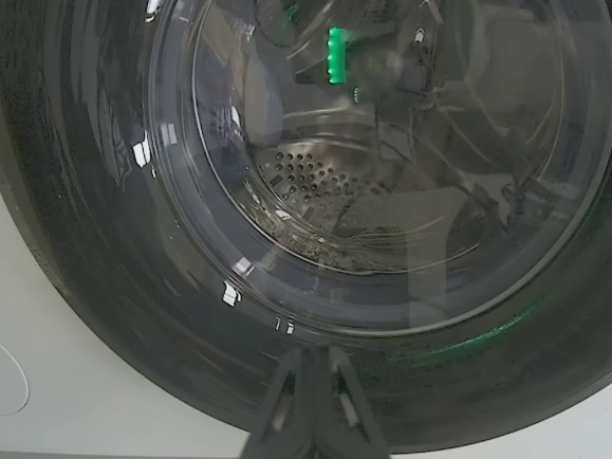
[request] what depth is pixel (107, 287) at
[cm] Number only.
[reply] 35.7
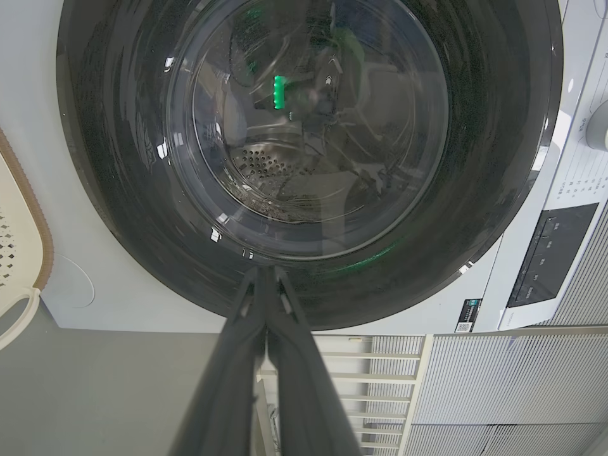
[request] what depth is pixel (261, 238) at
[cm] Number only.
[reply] 39.3
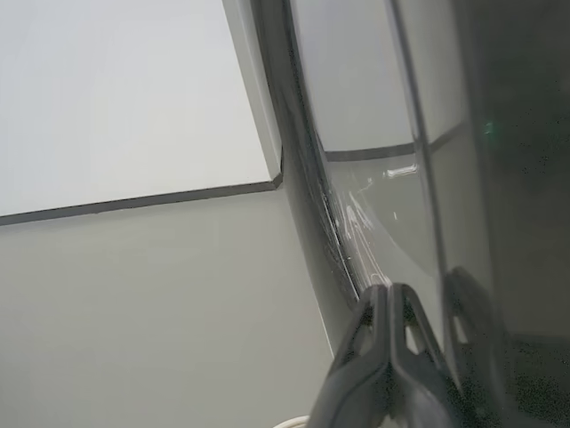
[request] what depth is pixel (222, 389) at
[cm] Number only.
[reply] 72.6
